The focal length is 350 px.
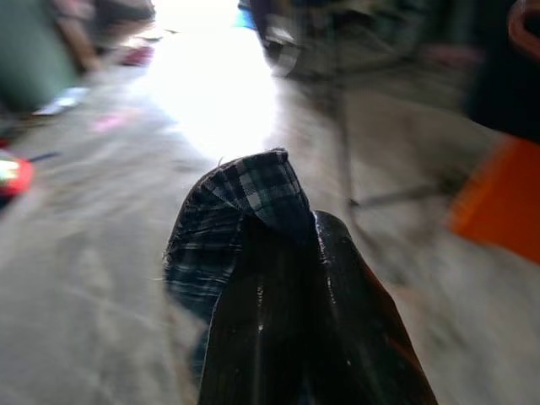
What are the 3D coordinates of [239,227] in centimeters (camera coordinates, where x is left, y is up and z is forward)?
(0.8, -0.6, 8.5)

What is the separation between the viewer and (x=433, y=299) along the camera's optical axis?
2.553 feet

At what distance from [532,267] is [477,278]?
0.137m

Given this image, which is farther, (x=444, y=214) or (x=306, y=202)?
(x=444, y=214)

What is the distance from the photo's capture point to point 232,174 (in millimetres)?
70

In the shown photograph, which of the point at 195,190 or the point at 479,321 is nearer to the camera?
the point at 195,190

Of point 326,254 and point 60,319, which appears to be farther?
point 60,319

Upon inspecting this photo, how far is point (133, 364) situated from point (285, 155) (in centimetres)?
85.3

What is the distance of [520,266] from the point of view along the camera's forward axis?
2.637ft

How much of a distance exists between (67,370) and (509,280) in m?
1.052

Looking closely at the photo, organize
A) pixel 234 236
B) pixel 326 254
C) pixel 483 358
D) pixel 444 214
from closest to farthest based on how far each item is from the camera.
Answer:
pixel 326 254 < pixel 234 236 < pixel 483 358 < pixel 444 214

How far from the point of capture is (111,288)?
2.936 ft

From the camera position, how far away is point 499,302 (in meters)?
0.762

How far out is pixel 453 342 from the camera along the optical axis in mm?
727

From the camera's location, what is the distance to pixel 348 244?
0.070 metres

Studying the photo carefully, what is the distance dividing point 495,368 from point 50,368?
0.989 metres

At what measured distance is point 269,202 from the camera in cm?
7.1

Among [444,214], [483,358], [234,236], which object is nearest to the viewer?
[234,236]

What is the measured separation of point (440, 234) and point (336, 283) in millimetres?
923

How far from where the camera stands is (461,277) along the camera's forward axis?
80.1 cm

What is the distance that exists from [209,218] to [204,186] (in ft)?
0.043

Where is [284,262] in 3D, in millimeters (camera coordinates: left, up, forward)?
(-2, -12, 64)

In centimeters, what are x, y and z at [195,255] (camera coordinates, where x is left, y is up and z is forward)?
(2.2, -1.5, 9.5)
